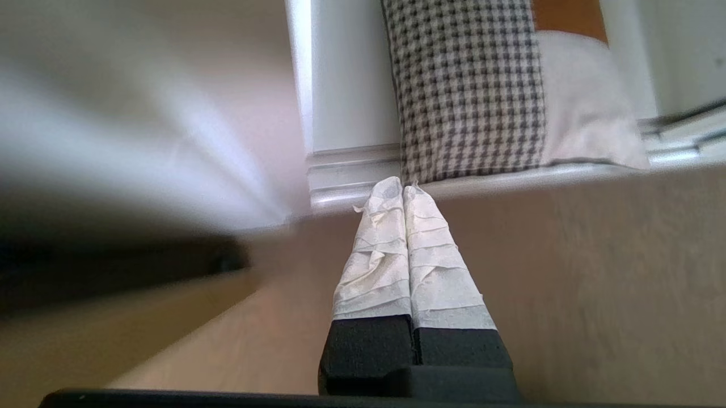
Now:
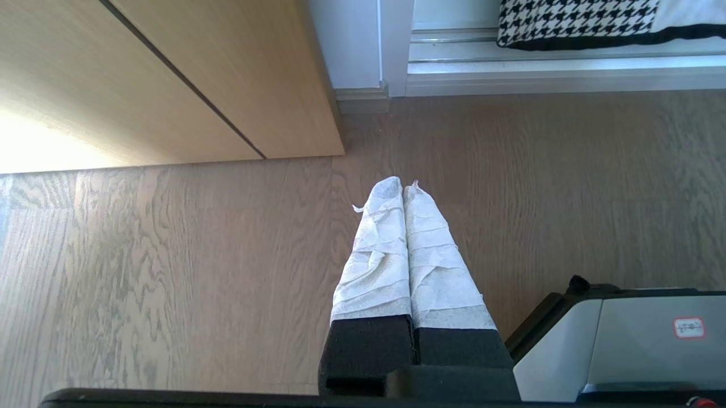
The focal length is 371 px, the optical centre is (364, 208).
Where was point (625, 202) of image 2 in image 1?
[527, 297]
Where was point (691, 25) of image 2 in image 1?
[567, 159]
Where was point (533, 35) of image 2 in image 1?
[435, 172]
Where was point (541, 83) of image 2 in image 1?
[446, 193]
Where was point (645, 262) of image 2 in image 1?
[546, 350]
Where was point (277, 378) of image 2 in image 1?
out of view
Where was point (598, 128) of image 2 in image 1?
[499, 227]
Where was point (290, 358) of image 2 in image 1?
out of view
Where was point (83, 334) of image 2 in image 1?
out of view
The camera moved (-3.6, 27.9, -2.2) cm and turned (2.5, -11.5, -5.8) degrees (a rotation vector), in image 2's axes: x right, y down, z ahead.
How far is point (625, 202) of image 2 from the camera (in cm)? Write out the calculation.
Match in image 1: (527, 297)
Lens distortion: small
Corrected for the turn = (527, 297) rotated by (-2.5, 11.5, 5.8) degrees = (616, 348)
Shift in y = 348 - 202 = 146 px
Pixels from centre = 348 - 208 = 140 px
Depth = (focal length * move down - pixels from centre * move ahead) / shift = (371 * 27.9 - 140 * (-2.2)) / 146 = (10350.9 - (-308)) / 146 = 10658.9 / 146 = 73.0 cm
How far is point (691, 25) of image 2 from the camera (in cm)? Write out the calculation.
Match in image 1: (567, 159)
Lens distortion: small
Corrected for the turn = (567, 159) rotated by (-2.5, 11.5, 5.8) degrees = (680, 197)
Shift in y = 197 - 25 = 172 px
Pixels from centre = 197 - 208 = -11 px
Depth = (focal length * move down - pixels from centre * move ahead) / shift = (371 * 27.9 - (-11) * (-2.2)) / 172 = (10350.9 - 24.2) / 172 = 10326.7 / 172 = 60.0 cm
